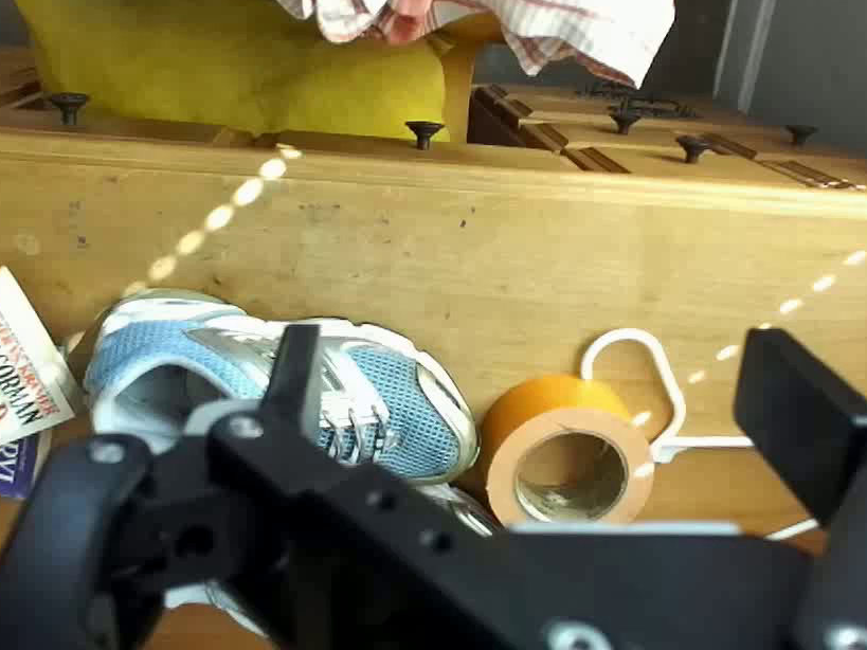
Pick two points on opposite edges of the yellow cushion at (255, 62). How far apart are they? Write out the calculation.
Real size: about 38.9 cm
Edge pixels: (31, 34), (444, 87)
Size in pixels = sqrt((444 - 31)^2 + (87 - 34)^2) = 416 px
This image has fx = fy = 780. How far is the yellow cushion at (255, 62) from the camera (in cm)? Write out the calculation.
Distance from the camera = focal length * real size / size in pixels = 780 * 38.9 / 416 = 72.9 cm
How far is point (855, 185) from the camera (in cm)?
57.3
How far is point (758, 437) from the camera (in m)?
0.152
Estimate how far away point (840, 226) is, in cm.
54.4
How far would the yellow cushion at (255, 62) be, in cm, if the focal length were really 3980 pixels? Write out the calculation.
Distance from the camera = focal length * real size / size in pixels = 3980 * 38.9 / 416 = 372.2 cm
